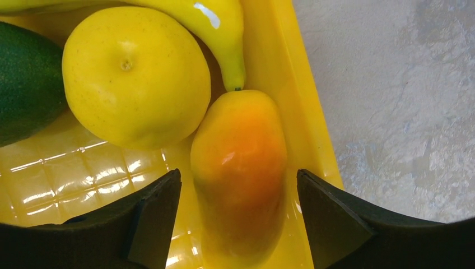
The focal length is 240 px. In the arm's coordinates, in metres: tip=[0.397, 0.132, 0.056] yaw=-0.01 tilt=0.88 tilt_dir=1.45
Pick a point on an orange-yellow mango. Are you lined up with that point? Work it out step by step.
Orange-yellow mango: pixel (238, 140)
Going straight down, the gripper lands at: (238, 180)
Gap right in the picture: about -0.002 m
Gap up in the picture: about 0.024 m
Picture right, in the arm's axes = (cos(yaw), sin(yaw)) = (cos(-0.01), sin(-0.01)) = (1.000, -0.010)
Picture up, in the arm's axes = (-sin(yaw), cos(yaw)) = (0.010, 1.000)
Move = gap right * picture right + gap up * picture up = -0.002 * (1.000, -0.010) + 0.024 * (0.010, 1.000) = (-0.002, 0.024) m
New position = tip + move = (0.397, 0.132) + (-0.002, 0.024) = (0.395, 0.156) m
Length of the move = sqrt((-0.002)^2 + 0.024^2) = 0.024 m
Lined up (within 0.02 m)? 0.024 >= 0.02, so no
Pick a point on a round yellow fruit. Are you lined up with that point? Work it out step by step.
Round yellow fruit: pixel (134, 73)
Going straight down, the gripper lands at: (238, 180)
Gap right in the picture: about -0.050 m
Gap up in the picture: about 0.052 m
Picture right, in the arm's axes = (cos(yaw), sin(yaw)) = (cos(-0.01), sin(-0.01)) = (1.000, -0.010)
Picture up, in the arm's axes = (-sin(yaw), cos(yaw)) = (0.010, 1.000)
Move = gap right * picture right + gap up * picture up = -0.050 * (1.000, -0.010) + 0.052 * (0.010, 1.000) = (-0.049, 0.052) m
New position = tip + move = (0.397, 0.132) + (-0.049, 0.052) = (0.348, 0.184) m
Length of the move = sqrt((-0.049)^2 + 0.052^2) = 0.071 m
Lined up (within 0.02 m)? 0.071 >= 0.02, so no
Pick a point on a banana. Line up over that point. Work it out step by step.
Banana: pixel (207, 22)
Going straight down, the gripper lands at: (238, 180)
Gap right in the picture: about -0.019 m
Gap up in the picture: about 0.085 m
Picture right, in the arm's axes = (cos(yaw), sin(yaw)) = (cos(-0.01), sin(-0.01)) = (1.000, -0.010)
Picture up, in the arm's axes = (-sin(yaw), cos(yaw)) = (0.010, 1.000)
Move = gap right * picture right + gap up * picture up = -0.019 * (1.000, -0.010) + 0.085 * (0.010, 1.000) = (-0.018, 0.085) m
New position = tip + move = (0.397, 0.132) + (-0.018, 0.085) = (0.379, 0.217) m
Length of the move = sqrt((-0.018)^2 + 0.085^2) = 0.087 m
Already lined up (within 0.02 m)? 0.087 >= 0.02, so no
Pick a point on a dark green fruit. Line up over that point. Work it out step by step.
Dark green fruit: pixel (25, 84)
Going straight down, the gripper lands at: (238, 180)
Gap right in the picture: about -0.110 m
Gap up in the picture: about 0.052 m
Picture right, in the arm's axes = (cos(yaw), sin(yaw)) = (cos(-0.01), sin(-0.01)) = (1.000, -0.010)
Picture up, in the arm's axes = (-sin(yaw), cos(yaw)) = (0.010, 1.000)
Move = gap right * picture right + gap up * picture up = -0.110 * (1.000, -0.010) + 0.052 * (0.010, 1.000) = (-0.109, 0.053) m
New position = tip + move = (0.397, 0.132) + (-0.109, 0.053) = (0.288, 0.185) m
Length of the move = sqrt((-0.109)^2 + 0.053^2) = 0.121 m
Already lined up (within 0.02 m)? 0.121 >= 0.02, so no
